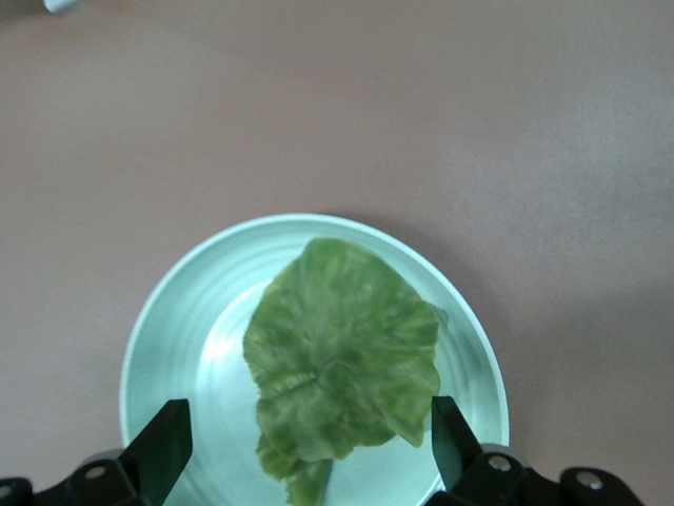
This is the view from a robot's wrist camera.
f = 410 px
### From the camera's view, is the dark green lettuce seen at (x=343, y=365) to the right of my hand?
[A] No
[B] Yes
[B] Yes

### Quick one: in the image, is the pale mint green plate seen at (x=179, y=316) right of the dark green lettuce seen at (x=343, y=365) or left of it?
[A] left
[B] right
[A] left

